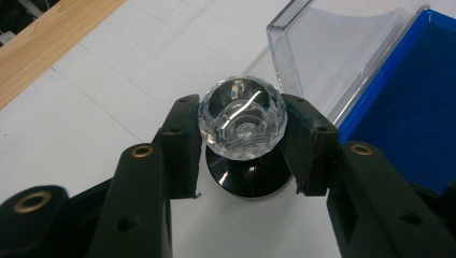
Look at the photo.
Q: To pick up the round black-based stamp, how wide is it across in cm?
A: 3.1 cm
